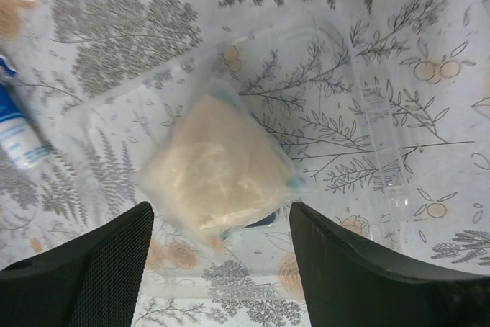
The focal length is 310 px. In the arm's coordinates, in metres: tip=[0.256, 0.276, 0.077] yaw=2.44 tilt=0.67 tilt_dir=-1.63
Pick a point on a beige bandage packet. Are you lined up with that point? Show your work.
Beige bandage packet: at (216, 178)
Where the gripper would land if it went straight down: (248, 184)
Gap right in the picture ≈ -0.019 m
Gap up in the picture ≈ 0.001 m
Picture right, in the arm's axes = (cos(yaw), sin(yaw)) = (cos(2.44), sin(2.44)) = (-0.764, 0.645)
Picture up, in the arm's axes = (-sin(yaw), cos(yaw)) = (-0.645, -0.764)
Move = gap right × picture right + gap up × picture up = -0.019 × (-0.764, 0.645) + 0.001 × (-0.645, -0.764) = (0.014, -0.013) m
Goal = tip + move = (0.256, 0.276) + (0.014, -0.013) = (0.270, 0.263) m
Length of the move = √(0.014² + (-0.013)²) = 0.019 m
Lined up (within 0.02 m)? 0.019 < 0.02, so yes
